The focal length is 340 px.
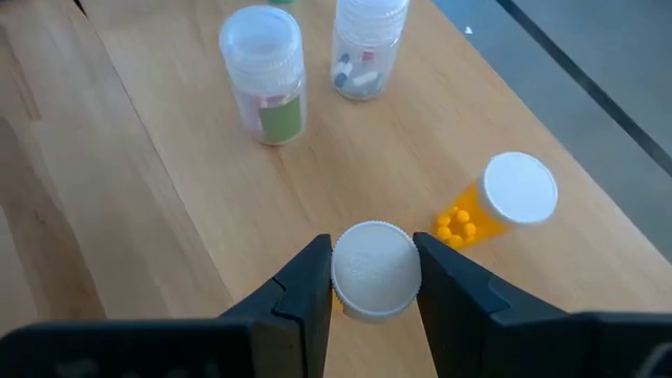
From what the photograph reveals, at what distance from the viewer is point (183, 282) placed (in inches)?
11.49

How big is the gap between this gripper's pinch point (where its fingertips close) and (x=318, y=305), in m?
0.038

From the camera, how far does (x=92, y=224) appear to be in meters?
0.303

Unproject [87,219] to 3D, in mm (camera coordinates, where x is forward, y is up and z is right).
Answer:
(304, -27, -230)

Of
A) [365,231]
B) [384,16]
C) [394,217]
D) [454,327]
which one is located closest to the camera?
[454,327]

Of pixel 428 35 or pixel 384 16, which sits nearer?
pixel 384 16

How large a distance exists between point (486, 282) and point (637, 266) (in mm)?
153

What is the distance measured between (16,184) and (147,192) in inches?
4.68

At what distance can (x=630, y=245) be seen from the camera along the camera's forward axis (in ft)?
0.565

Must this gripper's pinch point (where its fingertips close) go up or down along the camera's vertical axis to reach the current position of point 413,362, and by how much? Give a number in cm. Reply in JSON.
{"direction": "down", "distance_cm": 5.7}

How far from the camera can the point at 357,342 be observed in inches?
5.90

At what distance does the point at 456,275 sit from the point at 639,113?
1.734m

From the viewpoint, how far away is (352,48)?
0.159 m

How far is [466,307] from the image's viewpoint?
67 mm

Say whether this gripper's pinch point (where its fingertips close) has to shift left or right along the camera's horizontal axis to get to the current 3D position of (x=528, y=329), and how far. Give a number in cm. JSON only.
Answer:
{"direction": "right", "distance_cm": 1.6}

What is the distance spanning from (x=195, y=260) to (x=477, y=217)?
25.3cm

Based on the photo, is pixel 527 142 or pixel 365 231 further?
pixel 527 142

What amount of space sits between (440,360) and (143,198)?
31.4 cm

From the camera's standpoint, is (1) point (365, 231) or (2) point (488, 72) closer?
(1) point (365, 231)

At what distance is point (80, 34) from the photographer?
0.372m

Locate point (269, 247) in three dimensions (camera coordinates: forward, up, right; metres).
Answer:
(0.162, -0.027, -0.034)

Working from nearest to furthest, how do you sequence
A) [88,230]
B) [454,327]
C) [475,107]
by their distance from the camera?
[454,327], [475,107], [88,230]

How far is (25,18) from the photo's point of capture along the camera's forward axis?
0.373 meters

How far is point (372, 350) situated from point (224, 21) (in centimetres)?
20.0

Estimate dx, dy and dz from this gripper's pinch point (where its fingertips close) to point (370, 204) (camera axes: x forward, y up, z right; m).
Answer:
(0.062, 0.011, 0.004)

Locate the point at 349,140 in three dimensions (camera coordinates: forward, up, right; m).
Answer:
(0.182, 0.027, 0.004)

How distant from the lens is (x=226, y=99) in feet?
0.612
